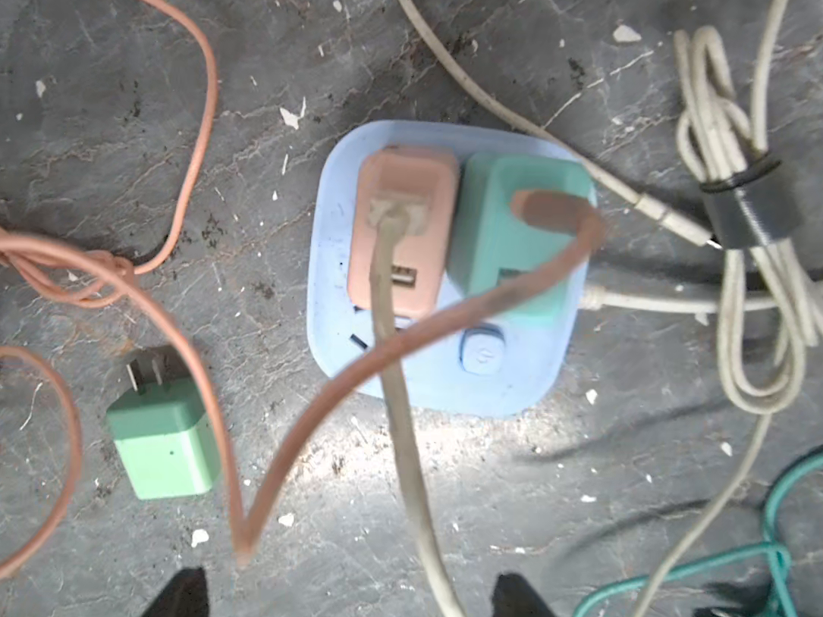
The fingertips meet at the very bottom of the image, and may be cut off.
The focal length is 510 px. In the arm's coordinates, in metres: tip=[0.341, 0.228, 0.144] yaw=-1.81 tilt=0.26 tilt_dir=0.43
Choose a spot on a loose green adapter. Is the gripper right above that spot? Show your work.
Loose green adapter: at (164, 446)
Spot straight below the gripper: (403, 375)
Error right in the picture ≈ -0.105 m
Error up in the picture ≈ -0.041 m
Picture right, in the arm's axes = (cos(yaw), sin(yaw)) = (cos(-1.81), sin(-1.81)) = (-0.237, -0.972)
Picture up, in the arm's axes = (-sin(yaw), cos(yaw)) = (0.972, -0.237)
Move = error right × picture right + error up × picture up = -0.105 × (-0.237, -0.972) + (-0.041) × (0.972, -0.237) = (-0.015, 0.112) m
Target = tip + move = (0.341, 0.228) + (-0.015, 0.112) = (0.326, 0.340) m
Length of the move = √((-0.015)² + 0.112²) = 0.113 m
Lined up (within 0.02 m)? 0.113 ≥ 0.02, so no
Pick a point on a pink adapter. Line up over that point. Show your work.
Pink adapter: at (427, 253)
Spot straight below the gripper: (403, 375)
Error right in the picture ≈ 0.008 m
Error up in the picture ≈ 0.051 m
Picture right, in the arm's axes = (cos(yaw), sin(yaw)) = (cos(-1.81), sin(-1.81)) = (-0.237, -0.972)
Picture up, in the arm's axes = (-sin(yaw), cos(yaw)) = (0.972, -0.237)
Move = error right × picture right + error up × picture up = 0.008 × (-0.237, -0.972) + 0.051 × (0.972, -0.237) = (0.048, -0.020) m
Target = tip + move = (0.341, 0.228) + (0.048, -0.020) = (0.389, 0.208) m
Length of the move = √(0.048² + (-0.020)²) = 0.052 m
Lined up to begin with (within 0.02 m)? 0.052 ≥ 0.02, so no
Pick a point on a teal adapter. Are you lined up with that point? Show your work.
Teal adapter: at (511, 242)
Spot straight below the gripper: (403, 375)
Error right in the picture ≈ 0.030 m
Error up in the picture ≈ 0.054 m
Picture right, in the arm's axes = (cos(yaw), sin(yaw)) = (cos(-1.81), sin(-1.81)) = (-0.237, -0.972)
Picture up, in the arm's axes = (-sin(yaw), cos(yaw)) = (0.972, -0.237)
Move = error right × picture right + error up × picture up = 0.030 × (-0.237, -0.972) + 0.054 × (0.972, -0.237) = (0.045, -0.042) m
Target = tip + move = (0.341, 0.228) + (0.045, -0.042) = (0.386, 0.186) m
Length of the move = √(0.045² + (-0.042)²) = 0.062 m
Lined up (within 0.02 m)? 0.062 ≥ 0.02, so no
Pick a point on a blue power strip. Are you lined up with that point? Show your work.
Blue power strip: at (511, 368)
Spot straight below the gripper: (403, 375)
Error right in the picture ≈ 0.039 m
Error up in the picture ≈ 0.004 m
Picture right, in the arm's axes = (cos(yaw), sin(yaw)) = (cos(-1.81), sin(-1.81)) = (-0.237, -0.972)
Picture up, in the arm's axes = (-sin(yaw), cos(yaw)) = (0.972, -0.237)
Move = error right × picture right + error up × picture up = 0.039 × (-0.237, -0.972) + 0.004 × (0.972, -0.237) = (-0.005, -0.039) m
Target = tip + move = (0.341, 0.228) + (-0.005, -0.039) = (0.336, 0.189) m
Length of the move = √((-0.005)² + (-0.039)²) = 0.039 m
Lined up (within 0.02 m)? 0.039 ≥ 0.02, so no
